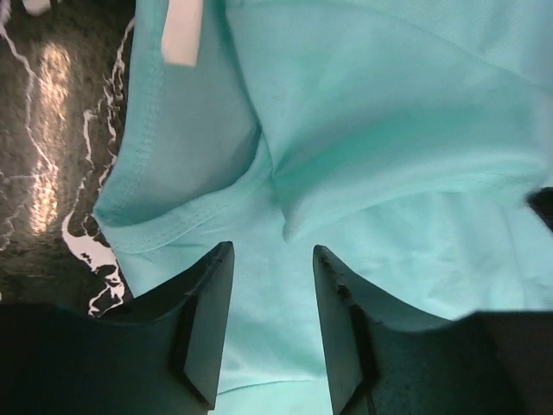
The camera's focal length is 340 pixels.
Q: Tell which is farther away: the spot at x=257, y=184 or the spot at x=384, y=205.
(A) the spot at x=257, y=184
(B) the spot at x=384, y=205
A: (B)
Q: Tell which is farther away: the spot at x=79, y=201 or the spot at x=153, y=393.
(A) the spot at x=153, y=393
(B) the spot at x=79, y=201
A: (B)
Q: Tell which is farther away: the spot at x=345, y=347 or the spot at x=257, y=144.
(A) the spot at x=345, y=347
(B) the spot at x=257, y=144
A: (B)
Q: In this image, is the spot at x=352, y=204 over 30 cm away from the camera?
(A) Yes
(B) No
A: (B)
Q: Measure the straight-line distance from the spot at x=384, y=205 to the spot at x=153, y=393.
(A) 34 cm
(B) 17 cm
(C) 9 cm
A: (B)
